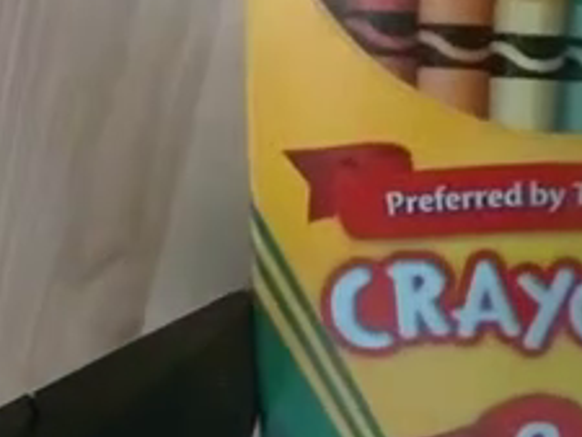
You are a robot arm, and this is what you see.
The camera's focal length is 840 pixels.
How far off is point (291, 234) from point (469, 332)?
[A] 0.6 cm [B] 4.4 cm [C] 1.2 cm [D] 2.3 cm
[D]
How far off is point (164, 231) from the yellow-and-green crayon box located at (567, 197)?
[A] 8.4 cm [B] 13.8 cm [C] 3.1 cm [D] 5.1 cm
[D]
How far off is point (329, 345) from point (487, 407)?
2.0 cm
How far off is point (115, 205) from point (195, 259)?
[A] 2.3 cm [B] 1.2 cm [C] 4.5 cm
[B]
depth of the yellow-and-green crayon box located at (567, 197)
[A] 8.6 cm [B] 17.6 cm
[A]
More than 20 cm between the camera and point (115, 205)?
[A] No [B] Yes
[A]
